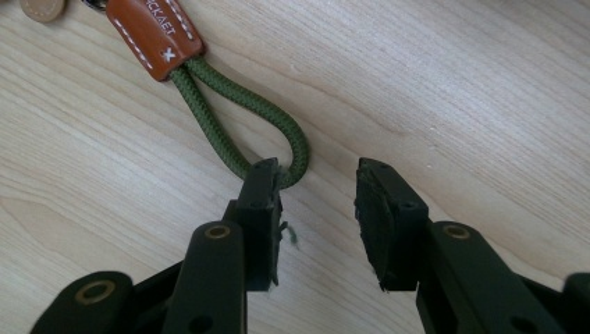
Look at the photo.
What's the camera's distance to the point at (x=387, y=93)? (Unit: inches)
4.7 inches.
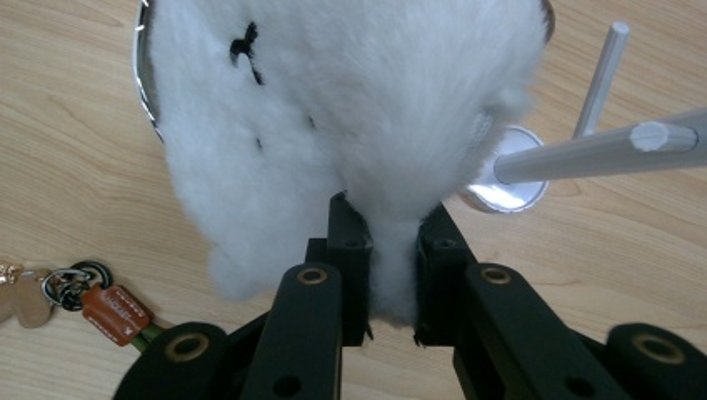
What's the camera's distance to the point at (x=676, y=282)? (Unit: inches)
10.6 inches.
